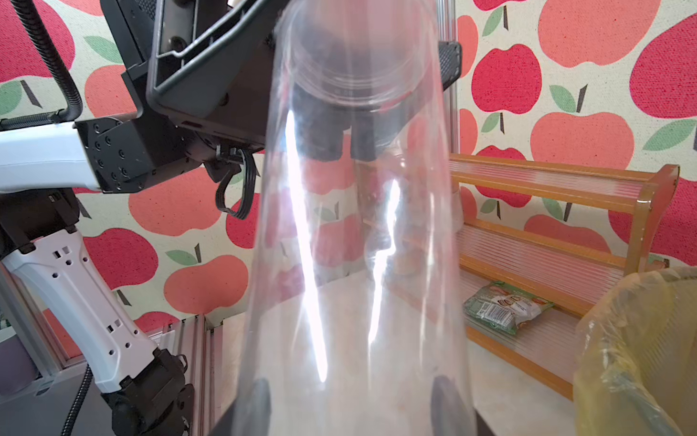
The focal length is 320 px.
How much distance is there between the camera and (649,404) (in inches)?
6.97

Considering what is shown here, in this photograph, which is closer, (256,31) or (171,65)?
(256,31)

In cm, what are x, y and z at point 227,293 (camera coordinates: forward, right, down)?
(80.5, -30.3, 17.7)

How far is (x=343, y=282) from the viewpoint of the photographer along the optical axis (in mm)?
70

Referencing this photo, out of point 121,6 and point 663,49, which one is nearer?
point 121,6

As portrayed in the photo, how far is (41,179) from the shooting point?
26.7 centimetres

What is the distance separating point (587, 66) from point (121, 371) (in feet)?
2.754

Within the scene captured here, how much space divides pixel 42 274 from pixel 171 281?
1.388 feet

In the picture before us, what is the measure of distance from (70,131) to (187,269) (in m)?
0.569

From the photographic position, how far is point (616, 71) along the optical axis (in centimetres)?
52.8

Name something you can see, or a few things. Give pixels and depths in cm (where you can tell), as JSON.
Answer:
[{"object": "tall slim jar", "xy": [357, 236]}, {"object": "green packet", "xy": [507, 308], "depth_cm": 59.0}]

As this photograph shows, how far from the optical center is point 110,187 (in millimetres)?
237

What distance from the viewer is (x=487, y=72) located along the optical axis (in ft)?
2.491

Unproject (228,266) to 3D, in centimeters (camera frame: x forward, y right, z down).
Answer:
(78.4, -29.3, 10.9)

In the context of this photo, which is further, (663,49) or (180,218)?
(180,218)

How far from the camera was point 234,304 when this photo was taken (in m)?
0.820

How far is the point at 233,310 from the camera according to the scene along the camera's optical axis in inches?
32.47

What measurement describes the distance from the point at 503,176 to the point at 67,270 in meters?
0.561
